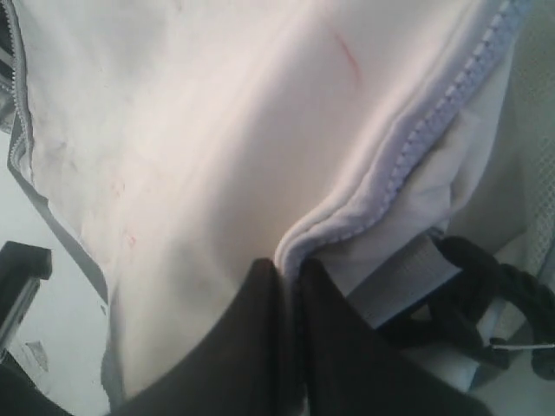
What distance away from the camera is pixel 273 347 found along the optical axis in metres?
0.076

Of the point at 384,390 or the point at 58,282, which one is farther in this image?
the point at 58,282

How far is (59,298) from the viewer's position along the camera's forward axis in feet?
1.443

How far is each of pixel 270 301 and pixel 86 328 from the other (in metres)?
0.382

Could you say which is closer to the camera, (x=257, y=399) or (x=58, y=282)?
(x=257, y=399)

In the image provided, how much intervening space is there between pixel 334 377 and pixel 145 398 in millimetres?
28

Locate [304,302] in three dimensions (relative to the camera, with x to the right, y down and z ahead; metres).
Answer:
(0.006, 0.025, 0.093)

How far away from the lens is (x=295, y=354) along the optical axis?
0.102 meters

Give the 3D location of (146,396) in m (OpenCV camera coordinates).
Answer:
(-0.019, 0.030, 0.062)

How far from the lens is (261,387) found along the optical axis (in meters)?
0.065

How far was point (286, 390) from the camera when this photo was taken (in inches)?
3.95

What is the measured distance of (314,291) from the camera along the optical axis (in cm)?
9.5

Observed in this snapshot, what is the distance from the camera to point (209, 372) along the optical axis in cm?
6.9

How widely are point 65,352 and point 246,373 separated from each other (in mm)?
439

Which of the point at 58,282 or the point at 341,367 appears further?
the point at 58,282

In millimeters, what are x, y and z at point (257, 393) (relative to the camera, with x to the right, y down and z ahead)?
(-3, 30, 63)

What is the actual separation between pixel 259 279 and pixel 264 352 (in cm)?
2.9

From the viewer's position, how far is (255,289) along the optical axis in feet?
0.323

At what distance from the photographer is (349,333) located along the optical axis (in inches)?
3.11
